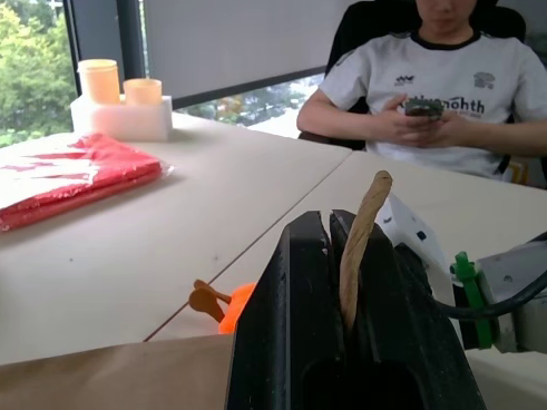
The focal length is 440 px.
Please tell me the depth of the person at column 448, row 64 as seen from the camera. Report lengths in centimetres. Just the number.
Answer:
96.6
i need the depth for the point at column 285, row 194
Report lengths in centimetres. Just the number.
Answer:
58.9
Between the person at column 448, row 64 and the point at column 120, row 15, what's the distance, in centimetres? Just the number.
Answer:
69.4
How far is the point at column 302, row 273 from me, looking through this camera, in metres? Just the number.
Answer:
0.068
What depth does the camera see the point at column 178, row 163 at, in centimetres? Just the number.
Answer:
67.8
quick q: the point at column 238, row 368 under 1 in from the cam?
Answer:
No
